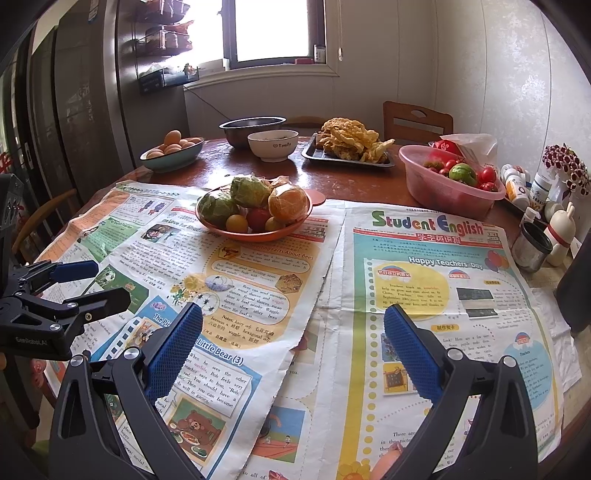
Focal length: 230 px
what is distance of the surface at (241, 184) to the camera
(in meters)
approx. 0.249 meters
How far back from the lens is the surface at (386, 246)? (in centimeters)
approx. 25.0 centimeters
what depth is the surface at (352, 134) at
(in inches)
approx. 17.6 inches
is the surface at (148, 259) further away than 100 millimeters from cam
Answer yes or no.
yes
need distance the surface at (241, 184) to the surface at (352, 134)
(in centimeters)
approx. 32.4 centimeters
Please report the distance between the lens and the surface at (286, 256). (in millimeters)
approx. 241 millimeters
